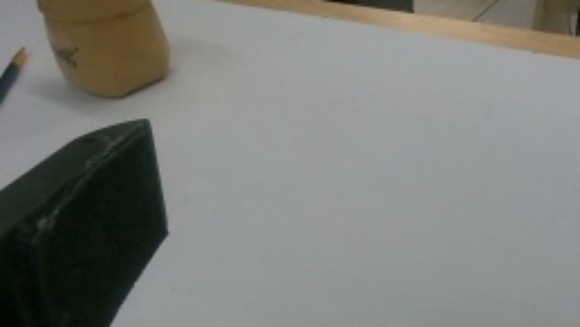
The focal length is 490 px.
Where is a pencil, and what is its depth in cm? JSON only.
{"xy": [19, 61], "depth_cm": 40.7}
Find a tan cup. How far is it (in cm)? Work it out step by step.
Pixel: (104, 25)
Opposite edges: (53, 45), (155, 11)
Size in pixels = √((155 − 53)² + (45 − 11)²) = 108 px
Actual size ≈ 7.2 cm
Distance from the camera = focal length × actual size ÷ size in pixels = 490 × 7.2 ÷ 108 = 32.7 cm
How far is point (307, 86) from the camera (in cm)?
35.7
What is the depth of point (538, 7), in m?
1.545
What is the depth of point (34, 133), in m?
0.316
